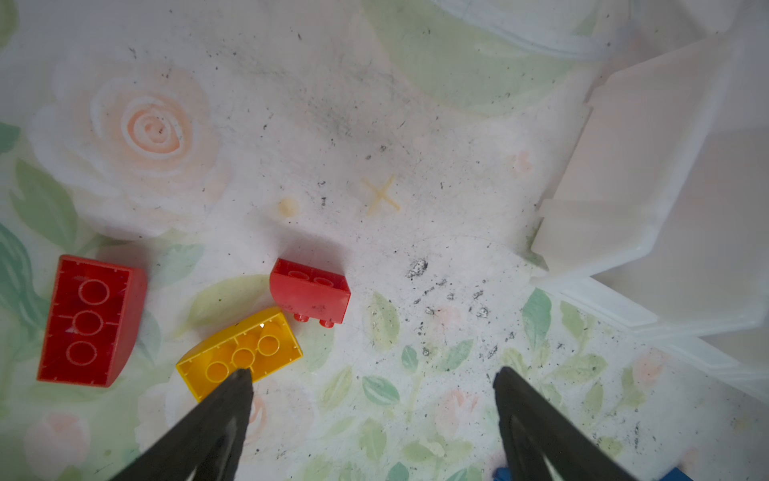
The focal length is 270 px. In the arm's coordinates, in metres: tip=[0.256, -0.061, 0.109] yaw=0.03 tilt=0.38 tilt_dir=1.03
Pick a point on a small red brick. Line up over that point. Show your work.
Small red brick: pixel (310, 292)
Going straight down, the gripper lands at: (352, 305)
Gap right in the image ≈ -0.025 m
Gap up in the image ≈ 0.010 m
Image right, in the arm's axes = (cos(yaw), sin(yaw)) = (cos(0.03), sin(0.03)) = (1.000, 0.030)
Image up, in the arm's axes = (-sin(yaw), cos(yaw)) = (-0.030, 1.000)
Move = gap right × image right + gap up × image up = -0.025 × (1.000, 0.030) + 0.010 × (-0.030, 1.000) = (-0.025, 0.009) m
Target = tip + move = (0.256, -0.061) + (-0.025, 0.009) = (0.231, -0.052) m
Distance to move = √((-0.025)² + 0.009²) = 0.027 m
Already lined up (within 0.02 m)? 0.027 ≥ 0.02, so no
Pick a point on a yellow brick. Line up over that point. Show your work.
Yellow brick: pixel (239, 353)
Going straight down, the gripper lands at: (352, 305)
Gap right in the image ≈ -0.068 m
Gap up in the image ≈ -0.027 m
Image right, in the arm's axes = (cos(yaw), sin(yaw)) = (cos(0.03), sin(0.03)) = (1.000, 0.030)
Image up, in the arm's axes = (-sin(yaw), cos(yaw)) = (-0.030, 1.000)
Move = gap right × image right + gap up × image up = -0.068 × (1.000, 0.030) + (-0.027) × (-0.030, 1.000) = (-0.067, -0.029) m
Target = tip + move = (0.256, -0.061) + (-0.067, -0.029) = (0.189, -0.090) m
Distance to move = √((-0.067)² + (-0.029)²) = 0.073 m
Already lined up (within 0.02 m)? 0.073 ≥ 0.02, so no
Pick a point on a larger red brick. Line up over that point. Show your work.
Larger red brick: pixel (91, 320)
Going straight down, the gripper lands at: (352, 305)
Gap right in the image ≈ -0.138 m
Gap up in the image ≈ 0.000 m
Image right, in the arm's axes = (cos(yaw), sin(yaw)) = (cos(0.03), sin(0.03)) = (1.000, 0.030)
Image up, in the arm's axes = (-sin(yaw), cos(yaw)) = (-0.030, 1.000)
Move = gap right × image right + gap up × image up = -0.138 × (1.000, 0.030) + 0.000 × (-0.030, 1.000) = (-0.138, -0.004) m
Target = tip + move = (0.256, -0.061) + (-0.138, -0.004) = (0.118, -0.065) m
Distance to move = √((-0.138)² + (-0.004)²) = 0.138 m
Already lined up (within 0.02 m)? 0.138 ≥ 0.02, so no
